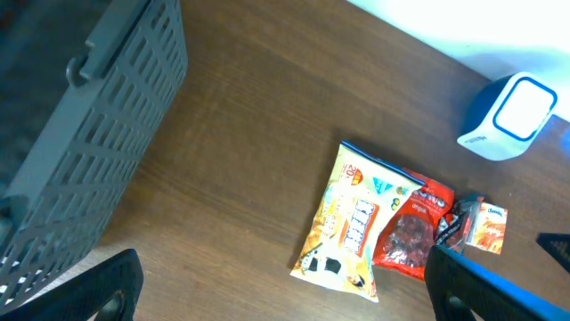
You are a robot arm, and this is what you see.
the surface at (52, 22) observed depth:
16.8 inches
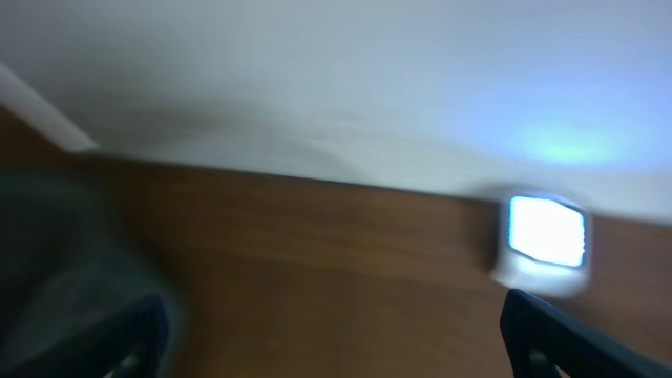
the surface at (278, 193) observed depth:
23.4 inches
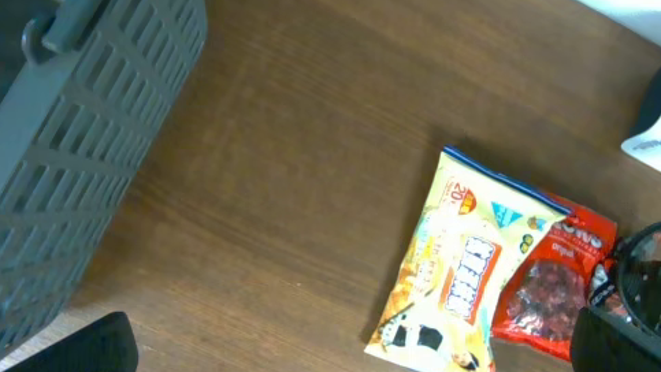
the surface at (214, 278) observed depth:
17.7 inches
